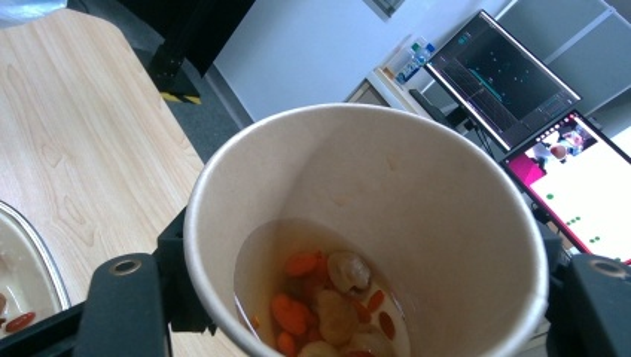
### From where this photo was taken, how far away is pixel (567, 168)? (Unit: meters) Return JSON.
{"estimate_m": 1.34}

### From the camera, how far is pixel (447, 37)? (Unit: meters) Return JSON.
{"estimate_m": 1.56}

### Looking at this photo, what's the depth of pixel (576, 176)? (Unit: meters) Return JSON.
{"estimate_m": 1.33}

